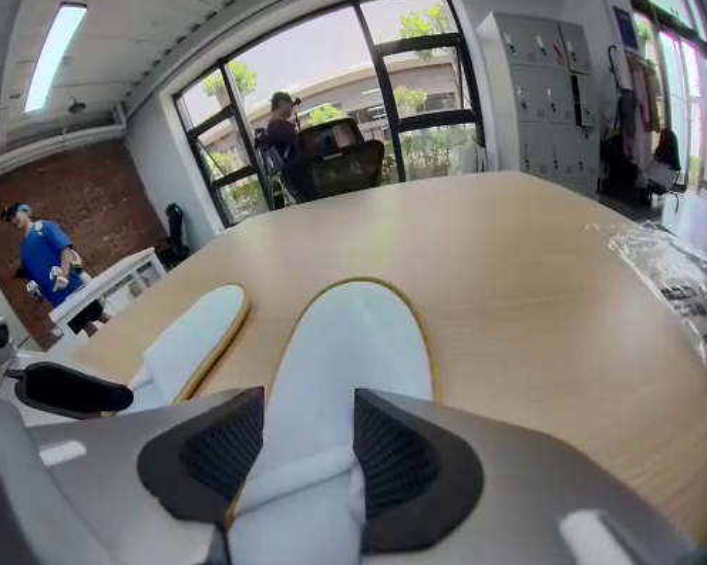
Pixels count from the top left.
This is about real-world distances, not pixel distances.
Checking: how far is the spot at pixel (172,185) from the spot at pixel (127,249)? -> 115.3 cm or so.
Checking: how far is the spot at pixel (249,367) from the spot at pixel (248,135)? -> 281.3 cm or so.
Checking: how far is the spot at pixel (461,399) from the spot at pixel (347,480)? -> 7.1 cm or so.
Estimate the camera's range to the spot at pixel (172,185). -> 218.2 cm, roughly.
